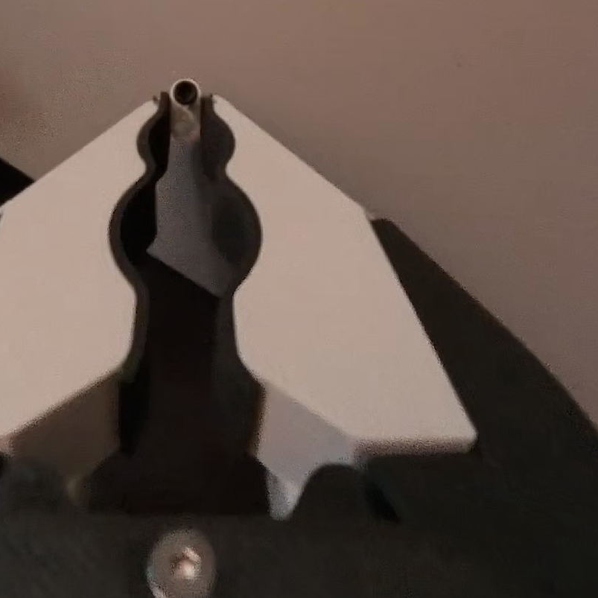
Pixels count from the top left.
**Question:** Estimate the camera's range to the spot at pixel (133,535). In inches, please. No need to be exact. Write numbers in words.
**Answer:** Two inches

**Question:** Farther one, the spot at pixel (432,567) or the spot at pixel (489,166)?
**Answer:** The spot at pixel (489,166)

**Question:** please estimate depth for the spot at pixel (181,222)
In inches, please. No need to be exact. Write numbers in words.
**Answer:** Six inches

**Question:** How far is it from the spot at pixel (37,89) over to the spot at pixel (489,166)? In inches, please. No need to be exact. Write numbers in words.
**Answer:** Five inches

